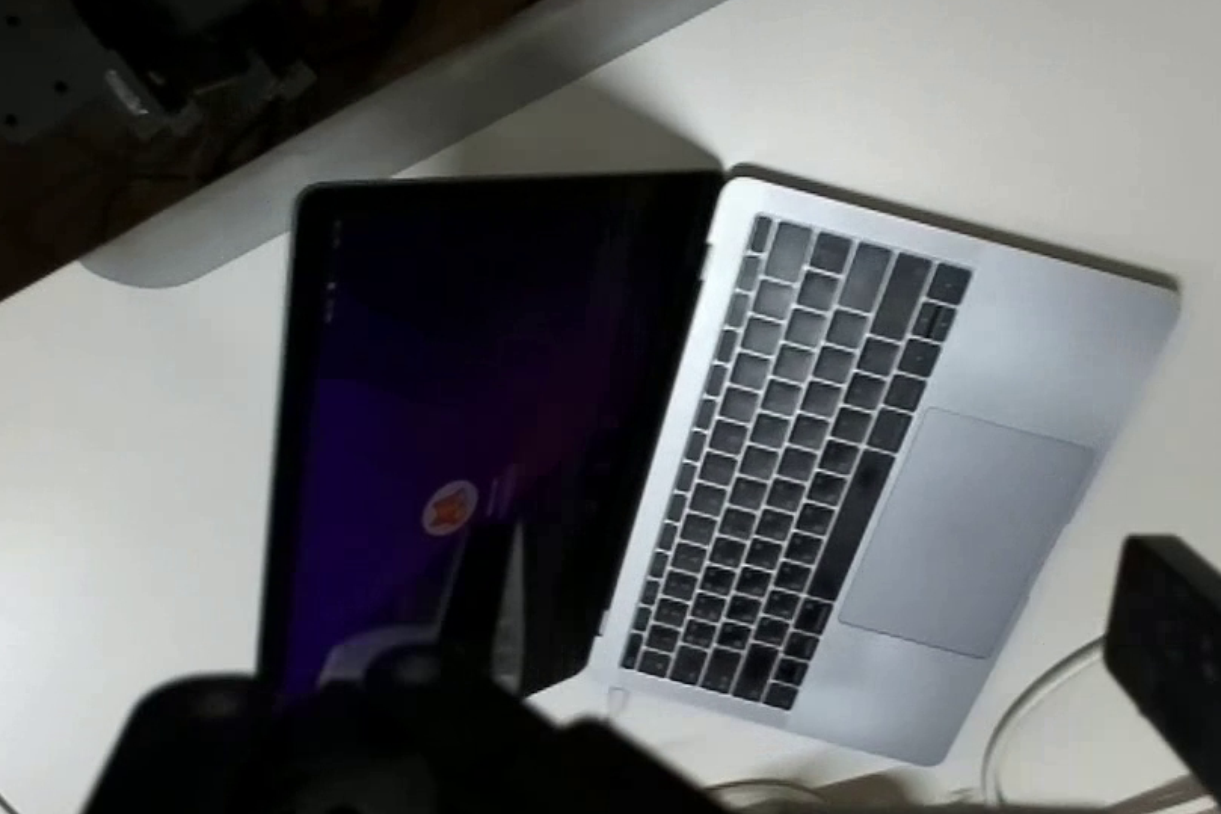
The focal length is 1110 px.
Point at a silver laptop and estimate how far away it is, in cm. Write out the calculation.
Pixel: (915, 373)
Opposite edges: (664, 422), (1059, 533)
Size in pixels = √((1059 − 664)² + (533 − 422)²) = 410 px
True size ≈ 21.2 cm
Depth = focal length × true size ÷ size in pixels = 1110 × 21.2 ÷ 410 = 57.4 cm
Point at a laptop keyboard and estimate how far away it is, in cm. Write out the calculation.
Pixel: (841, 301)
Opposite edges: (690, 435), (879, 494)
Size in pixels = √((879 − 690)² + (494 − 435)²) = 198 px
True size ≈ 10.2 cm
Depth = focal length × true size ÷ size in pixels = 1110 × 10.2 ÷ 198 = 57.2 cm
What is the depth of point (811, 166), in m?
0.503
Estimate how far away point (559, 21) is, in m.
0.491
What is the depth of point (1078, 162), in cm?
49.0
